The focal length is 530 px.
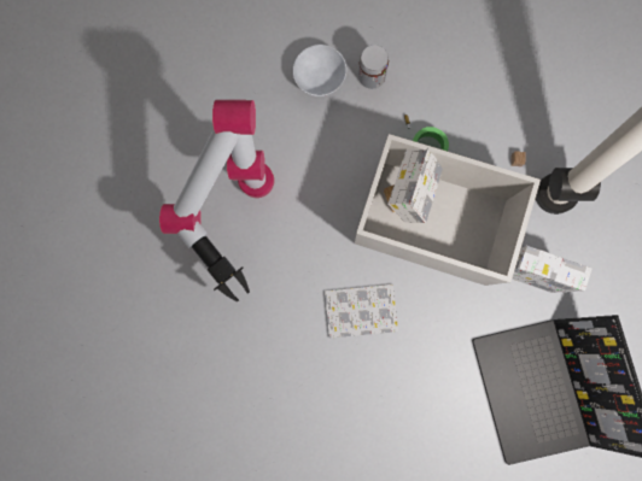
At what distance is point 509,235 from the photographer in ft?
4.389

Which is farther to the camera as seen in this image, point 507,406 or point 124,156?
point 124,156

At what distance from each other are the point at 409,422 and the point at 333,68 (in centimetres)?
102.7

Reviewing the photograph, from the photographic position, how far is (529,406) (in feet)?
4.617

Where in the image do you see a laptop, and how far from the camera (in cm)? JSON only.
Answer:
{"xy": [565, 389], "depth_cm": 140.9}

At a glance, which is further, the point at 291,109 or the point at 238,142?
the point at 291,109

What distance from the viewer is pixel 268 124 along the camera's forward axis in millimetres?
1544

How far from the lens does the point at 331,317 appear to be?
4.785 feet

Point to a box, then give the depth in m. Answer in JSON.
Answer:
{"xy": [549, 271], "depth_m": 1.260}

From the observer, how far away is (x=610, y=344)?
127.1 centimetres

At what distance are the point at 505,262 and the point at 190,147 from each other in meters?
0.932

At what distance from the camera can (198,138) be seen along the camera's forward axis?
1547 mm

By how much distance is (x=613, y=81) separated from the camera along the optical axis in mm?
1521

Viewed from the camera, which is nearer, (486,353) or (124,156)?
(486,353)

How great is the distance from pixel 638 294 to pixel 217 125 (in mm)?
1202

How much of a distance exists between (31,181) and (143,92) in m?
0.420

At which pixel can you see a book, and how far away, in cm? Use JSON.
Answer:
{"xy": [361, 311], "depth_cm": 145.8}

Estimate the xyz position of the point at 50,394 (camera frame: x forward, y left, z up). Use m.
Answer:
(1.471, 0.759, -0.433)

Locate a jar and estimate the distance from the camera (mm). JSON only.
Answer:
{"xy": [373, 66], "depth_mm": 1427}

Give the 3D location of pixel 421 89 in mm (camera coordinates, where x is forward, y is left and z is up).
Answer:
(1539, -294, 440)

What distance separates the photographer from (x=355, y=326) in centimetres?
145.3
